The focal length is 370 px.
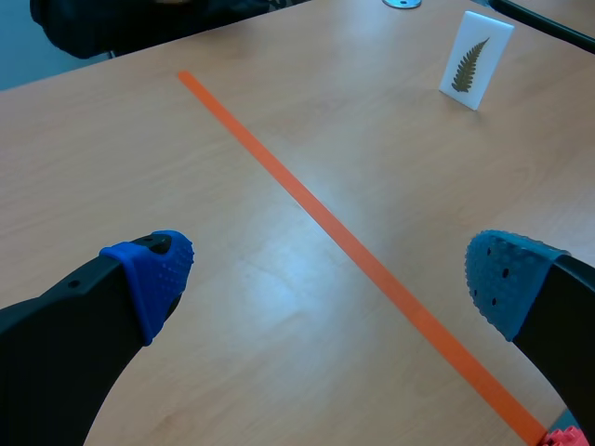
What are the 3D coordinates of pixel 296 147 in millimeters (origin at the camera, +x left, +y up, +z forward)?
(6, 99, 436)

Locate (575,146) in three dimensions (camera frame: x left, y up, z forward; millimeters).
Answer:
(-339, 104, 448)

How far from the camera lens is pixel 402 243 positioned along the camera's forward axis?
1.182 ft

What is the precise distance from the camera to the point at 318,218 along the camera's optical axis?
37.6 centimetres

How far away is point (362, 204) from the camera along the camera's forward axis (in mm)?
388

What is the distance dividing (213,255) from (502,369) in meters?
0.268

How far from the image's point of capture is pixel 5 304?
31.9 cm

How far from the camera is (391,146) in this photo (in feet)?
1.442

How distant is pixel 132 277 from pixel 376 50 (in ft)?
1.889

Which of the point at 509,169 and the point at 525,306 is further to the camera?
the point at 509,169

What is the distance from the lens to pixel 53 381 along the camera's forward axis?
6.6 cm

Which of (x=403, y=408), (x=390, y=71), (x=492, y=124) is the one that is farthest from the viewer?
(x=390, y=71)

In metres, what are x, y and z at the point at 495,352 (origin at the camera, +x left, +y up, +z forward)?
(-0.161, -0.101, 0.300)

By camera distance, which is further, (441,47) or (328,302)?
(441,47)

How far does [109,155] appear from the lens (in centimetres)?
42.5

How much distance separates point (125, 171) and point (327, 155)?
0.230m

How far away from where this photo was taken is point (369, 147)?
43.8 cm

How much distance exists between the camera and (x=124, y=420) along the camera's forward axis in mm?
269

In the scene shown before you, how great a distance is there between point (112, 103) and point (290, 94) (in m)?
0.236

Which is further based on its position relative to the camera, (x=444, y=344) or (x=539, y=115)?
(x=539, y=115)

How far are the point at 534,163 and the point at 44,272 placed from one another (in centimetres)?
53.7

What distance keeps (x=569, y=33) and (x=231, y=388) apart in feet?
2.464

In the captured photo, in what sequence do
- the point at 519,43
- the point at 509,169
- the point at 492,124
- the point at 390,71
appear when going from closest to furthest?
the point at 509,169
the point at 492,124
the point at 390,71
the point at 519,43
